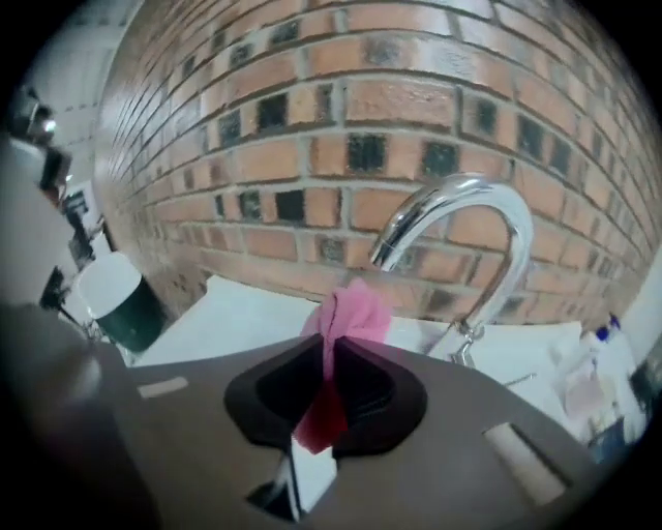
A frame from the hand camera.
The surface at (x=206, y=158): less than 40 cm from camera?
Yes.
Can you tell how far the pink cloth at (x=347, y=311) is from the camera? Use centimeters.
10.4 cm.
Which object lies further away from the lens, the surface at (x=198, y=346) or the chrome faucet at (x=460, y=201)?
The surface at (x=198, y=346).
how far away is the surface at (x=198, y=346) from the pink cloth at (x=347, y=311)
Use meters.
0.331 m.
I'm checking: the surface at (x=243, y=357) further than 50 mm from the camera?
Yes.
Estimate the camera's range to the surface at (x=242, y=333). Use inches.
9.8 in.
